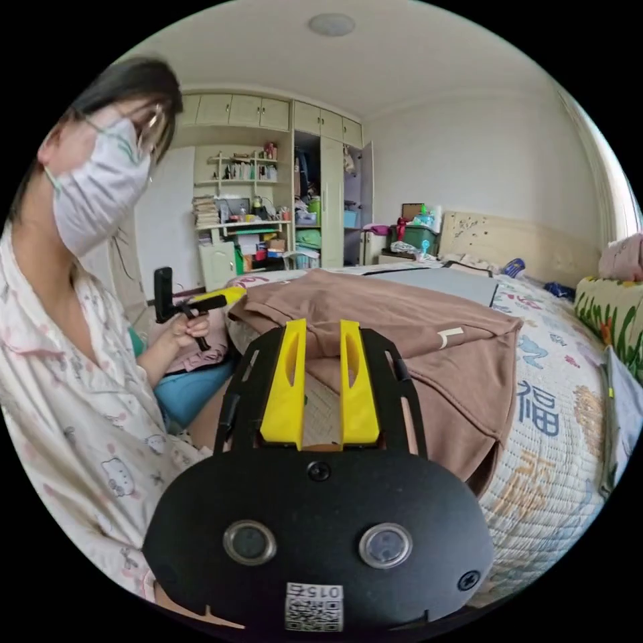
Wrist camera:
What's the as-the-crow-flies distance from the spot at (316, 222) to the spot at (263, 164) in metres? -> 1.71m.
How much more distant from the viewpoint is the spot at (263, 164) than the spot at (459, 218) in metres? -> 0.55m.
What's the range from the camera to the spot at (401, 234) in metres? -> 2.85m.
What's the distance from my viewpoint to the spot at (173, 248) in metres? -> 2.62m.
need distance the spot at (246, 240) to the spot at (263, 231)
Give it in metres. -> 0.35m.
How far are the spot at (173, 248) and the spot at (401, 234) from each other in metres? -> 4.03m.
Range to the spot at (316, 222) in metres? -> 3.45m.
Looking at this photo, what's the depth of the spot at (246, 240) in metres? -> 3.09m.
